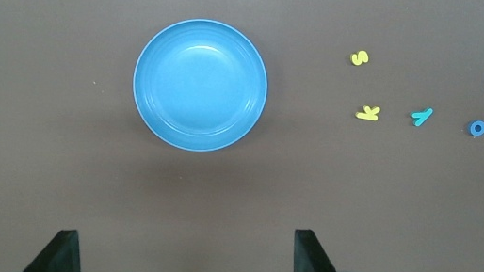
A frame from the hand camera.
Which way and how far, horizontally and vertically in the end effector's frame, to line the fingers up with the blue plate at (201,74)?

0.2in left and 2.6in up

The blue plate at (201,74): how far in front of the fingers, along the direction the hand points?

15.5in

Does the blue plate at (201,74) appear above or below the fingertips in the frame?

above

